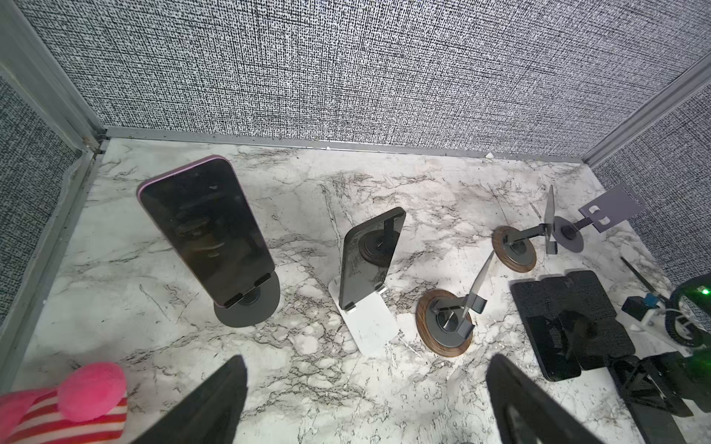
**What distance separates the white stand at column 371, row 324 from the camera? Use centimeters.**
~35.6 cm

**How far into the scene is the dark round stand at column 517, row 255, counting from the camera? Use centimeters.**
~48.0 cm

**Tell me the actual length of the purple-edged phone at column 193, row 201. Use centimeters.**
~14.8 cm

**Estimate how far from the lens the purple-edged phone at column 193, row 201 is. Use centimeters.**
~21.1 cm

